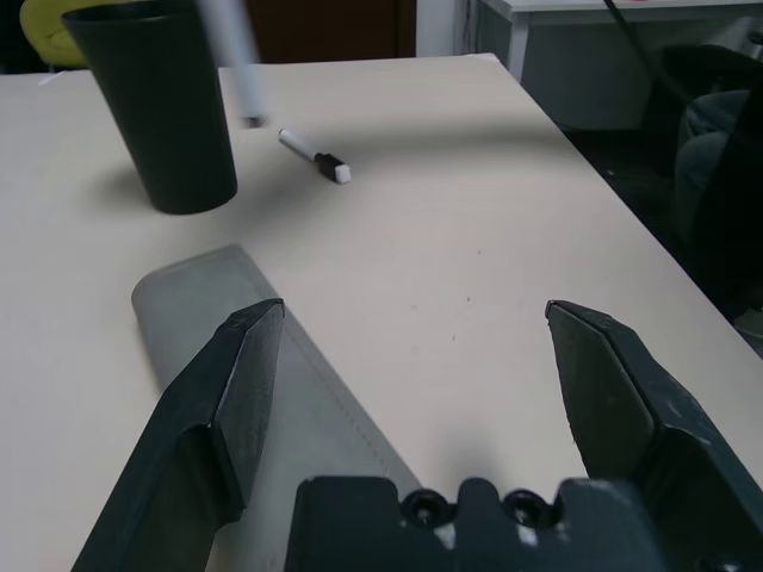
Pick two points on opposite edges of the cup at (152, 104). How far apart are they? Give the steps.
Physical size ≈ 6.6 cm
Endpoints: (116, 122), (217, 73)
Size in the image = √((217 - 116)² + (122 - 73)²) = 112 px
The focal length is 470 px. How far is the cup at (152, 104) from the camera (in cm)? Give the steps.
Depth = focal length × physical size / size in the image = 470 × 6.6 / 112 = 27.7 cm
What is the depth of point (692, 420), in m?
0.08
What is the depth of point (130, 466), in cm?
6.9
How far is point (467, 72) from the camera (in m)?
0.56
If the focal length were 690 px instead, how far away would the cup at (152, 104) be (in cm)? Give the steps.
Depth = focal length × physical size / size in the image = 690 × 6.6 / 112 = 40.7 cm
